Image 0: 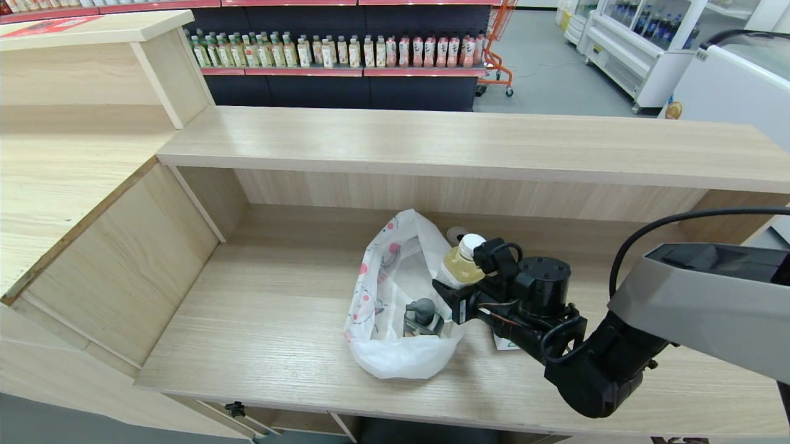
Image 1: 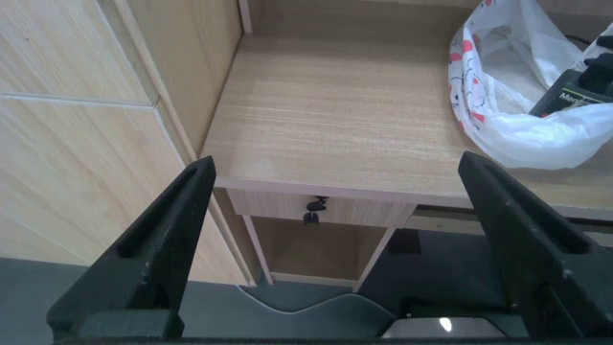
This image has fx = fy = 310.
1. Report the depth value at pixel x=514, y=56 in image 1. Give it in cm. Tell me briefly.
Approximately 56.2 centimeters.
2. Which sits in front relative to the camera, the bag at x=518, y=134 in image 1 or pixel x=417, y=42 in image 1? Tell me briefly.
Looks like the bag at x=518, y=134 in image 1.
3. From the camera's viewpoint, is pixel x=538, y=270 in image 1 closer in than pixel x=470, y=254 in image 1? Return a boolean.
true
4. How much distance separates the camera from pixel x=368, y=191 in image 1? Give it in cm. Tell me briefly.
Looks like 41.3 centimeters.
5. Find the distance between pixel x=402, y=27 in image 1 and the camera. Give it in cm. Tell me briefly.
62.1 centimeters from the camera.
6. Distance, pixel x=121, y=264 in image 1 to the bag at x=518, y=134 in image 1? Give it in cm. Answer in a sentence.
It comes to 44.8 centimeters.
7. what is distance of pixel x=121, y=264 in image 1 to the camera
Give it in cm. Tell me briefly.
7.7 centimeters, roughly.
